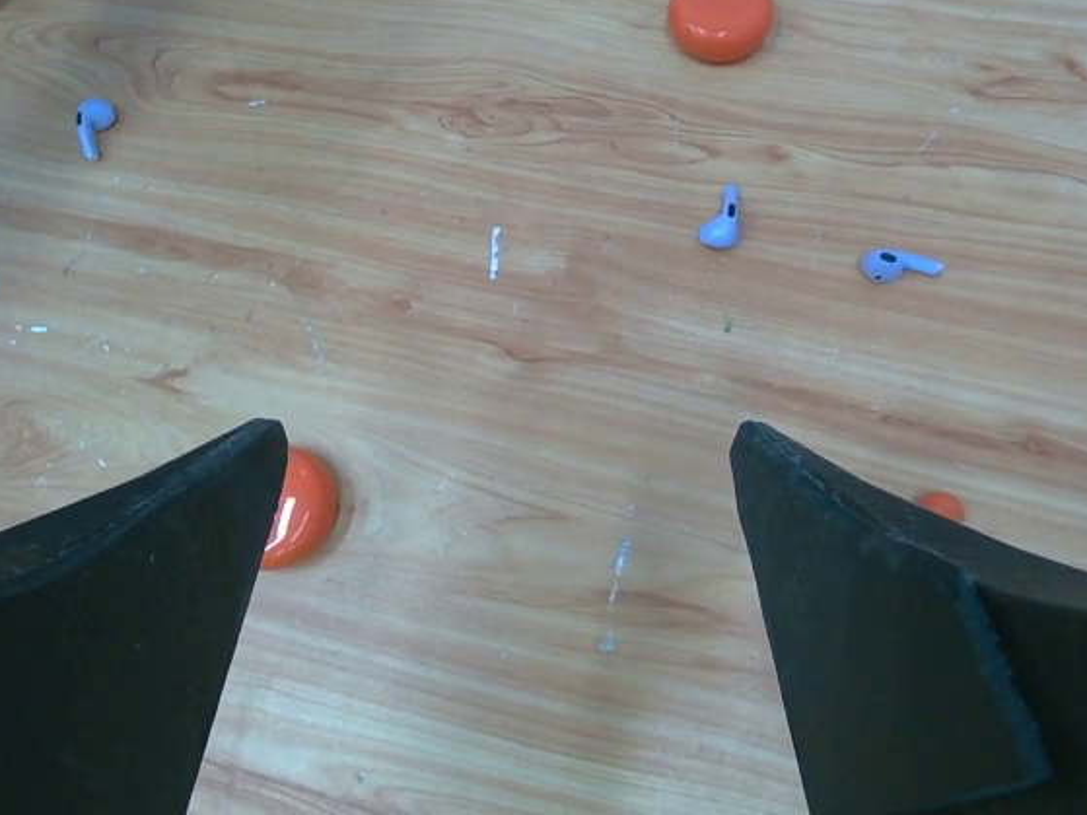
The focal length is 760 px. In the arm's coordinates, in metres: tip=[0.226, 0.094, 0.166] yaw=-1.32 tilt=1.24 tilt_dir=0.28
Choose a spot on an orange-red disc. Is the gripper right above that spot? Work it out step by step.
Orange-red disc: at (304, 522)
Where the gripper would land: (563, 538)
Offset right in the picture: about -0.099 m
Offset up in the picture: about 0.006 m
Picture right, in the arm's axes = (cos(yaw), sin(yaw)) = (cos(-1.32), sin(-1.32)) = (0.248, -0.969)
Picture up, in the arm's axes = (-sin(yaw), cos(yaw)) = (0.969, 0.248)
Move = offset right * picture right + offset up * picture up = -0.099 * (0.248, -0.969) + 0.006 * (0.969, 0.248) = (-0.019, 0.097) m
New position = tip + move = (0.226, 0.094) + (-0.019, 0.097) = (0.207, 0.191) m
Length of the move = sqrt((-0.019)^2 + 0.097^2) = 0.099 m
Lined up (within 0.02 m)? 0.099 >= 0.02, so no
